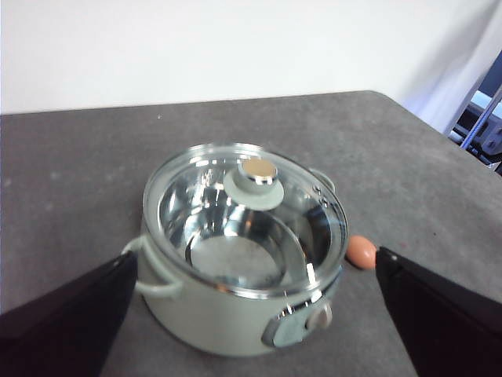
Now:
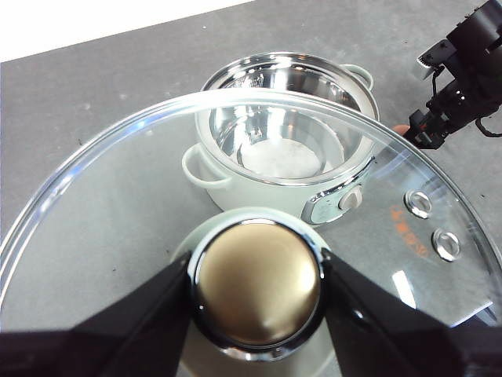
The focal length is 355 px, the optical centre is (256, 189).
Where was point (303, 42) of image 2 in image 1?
[258, 144]
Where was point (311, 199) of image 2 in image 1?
[275, 316]
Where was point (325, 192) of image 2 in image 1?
[292, 308]
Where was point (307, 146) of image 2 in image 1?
[265, 249]
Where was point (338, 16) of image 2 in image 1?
[290, 125]
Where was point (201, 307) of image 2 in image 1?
moved
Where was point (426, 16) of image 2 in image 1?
[367, 137]
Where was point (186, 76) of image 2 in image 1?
[133, 162]
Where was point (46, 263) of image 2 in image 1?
out of view
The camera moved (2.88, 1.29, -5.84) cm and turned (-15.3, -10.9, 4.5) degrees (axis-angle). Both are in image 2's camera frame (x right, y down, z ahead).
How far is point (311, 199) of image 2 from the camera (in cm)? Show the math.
In image 1: (275, 316)
Lens distortion: small
With the camera's turn undone = (275, 316) rotated by (15.3, 10.9, -4.5) degrees = (348, 214)
Parallax in x = 348 - 311 = 37 px
Pixels from centre = 348 - 256 = 92 px
Depth = (focal length * move right - pixels from centre * move ahead) / parallax = (355 * 2.88 - 92 * (-5.84)) / 37 = (1022.4 - (-537.28)) / 37 = 1559.68 / 37 = 42.2 cm
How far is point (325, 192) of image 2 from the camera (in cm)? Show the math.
In image 1: (292, 308)
Lens distortion: small
With the camera's turn undone = (292, 308) rotated by (15.3, 10.9, -4.5) degrees = (365, 206)
Parallax in x = 365 - 325 = 40 px
Pixels from centre = 365 - 256 = 109 px
Depth = (focal length * move right - pixels from centre * move ahead) / parallax = (355 * 2.88 - 109 * (-5.84)) / 40 = (1022.4 - (-636.56)) / 40 = 1658.96 / 40 = 41.5 cm
